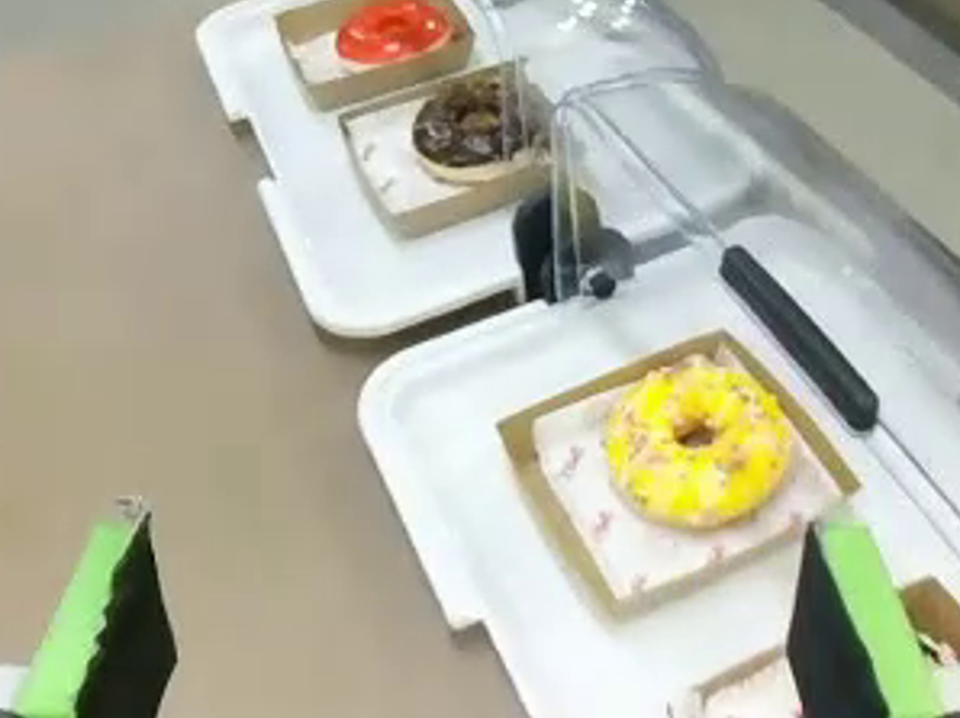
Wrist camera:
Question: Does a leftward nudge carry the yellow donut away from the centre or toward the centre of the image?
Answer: toward the centre

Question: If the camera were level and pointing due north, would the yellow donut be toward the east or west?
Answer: east

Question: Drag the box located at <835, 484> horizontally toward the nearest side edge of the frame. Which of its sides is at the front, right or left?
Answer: right

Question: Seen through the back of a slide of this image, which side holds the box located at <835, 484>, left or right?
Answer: left

